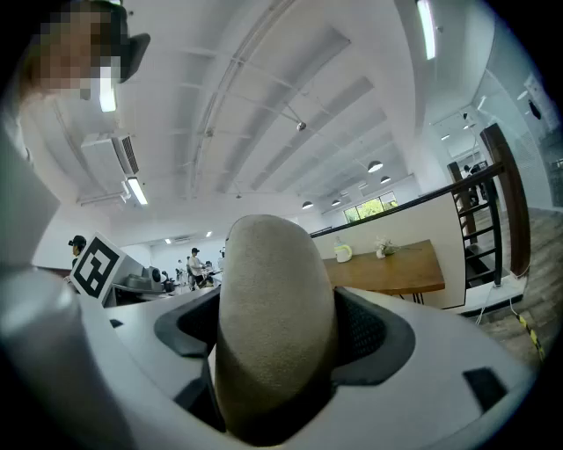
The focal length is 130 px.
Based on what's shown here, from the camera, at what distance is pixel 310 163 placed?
4565 millimetres

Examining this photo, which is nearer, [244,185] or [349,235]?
[349,235]

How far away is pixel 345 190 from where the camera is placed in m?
6.17

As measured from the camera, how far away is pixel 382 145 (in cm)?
370.5

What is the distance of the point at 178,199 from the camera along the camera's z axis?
12.388 feet

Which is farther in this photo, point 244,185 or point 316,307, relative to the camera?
point 244,185

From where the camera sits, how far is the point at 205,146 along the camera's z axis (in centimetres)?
229.6

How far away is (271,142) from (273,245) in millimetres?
3835

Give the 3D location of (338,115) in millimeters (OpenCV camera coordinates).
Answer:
(1477, -2742, 2707)

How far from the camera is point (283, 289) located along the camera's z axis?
0.08 meters

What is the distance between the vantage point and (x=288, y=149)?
148.94 inches

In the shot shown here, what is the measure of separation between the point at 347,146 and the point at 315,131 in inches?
60.77

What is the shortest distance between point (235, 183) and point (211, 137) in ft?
7.18

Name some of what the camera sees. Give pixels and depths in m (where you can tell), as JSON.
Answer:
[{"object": "pouch", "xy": [273, 299], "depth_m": 0.077}, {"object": "stair railing", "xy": [479, 220]}, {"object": "table", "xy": [397, 272], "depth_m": 0.483}]

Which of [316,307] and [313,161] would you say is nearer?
[316,307]

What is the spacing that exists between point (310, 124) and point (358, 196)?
165.52 inches

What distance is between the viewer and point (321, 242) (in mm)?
1357

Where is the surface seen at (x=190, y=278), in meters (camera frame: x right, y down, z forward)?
(-2.745, 1.710, 3.405)
